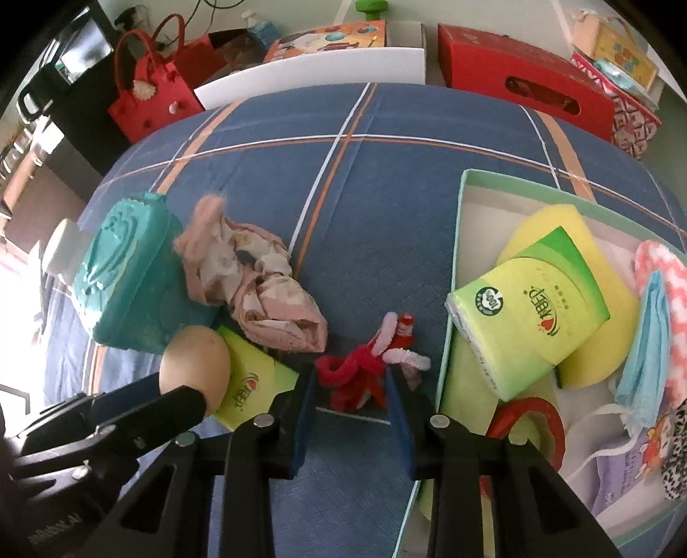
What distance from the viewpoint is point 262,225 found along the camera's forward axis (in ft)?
0.594

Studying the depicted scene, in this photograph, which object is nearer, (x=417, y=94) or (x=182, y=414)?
(x=182, y=414)

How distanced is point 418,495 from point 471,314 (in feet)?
0.263

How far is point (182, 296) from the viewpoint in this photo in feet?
0.397

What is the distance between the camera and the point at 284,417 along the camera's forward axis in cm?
8.1

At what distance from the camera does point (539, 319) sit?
78 millimetres

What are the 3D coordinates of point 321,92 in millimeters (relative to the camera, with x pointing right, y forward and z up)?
(-33, 253, 263)

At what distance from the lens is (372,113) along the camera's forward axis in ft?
0.706

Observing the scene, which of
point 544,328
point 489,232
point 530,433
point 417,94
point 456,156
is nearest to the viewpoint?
point 544,328

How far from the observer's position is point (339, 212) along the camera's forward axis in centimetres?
17.3

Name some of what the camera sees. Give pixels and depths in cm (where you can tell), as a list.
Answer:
- blue face mask (644,356)
- blue plaid cloth (378,206): 17.0 cm
- green tissue pack (253,382): 12.2 cm
- yellow sponge (551,224)

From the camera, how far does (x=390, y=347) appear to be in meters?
0.123

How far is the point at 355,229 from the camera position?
16.6cm

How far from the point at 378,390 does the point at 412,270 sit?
7.1cm

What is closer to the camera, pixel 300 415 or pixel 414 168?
pixel 300 415

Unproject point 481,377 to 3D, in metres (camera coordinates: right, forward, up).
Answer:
(0.056, 0.098, -0.032)

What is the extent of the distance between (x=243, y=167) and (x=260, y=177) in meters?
0.032

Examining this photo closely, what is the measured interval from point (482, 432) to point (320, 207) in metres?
0.169
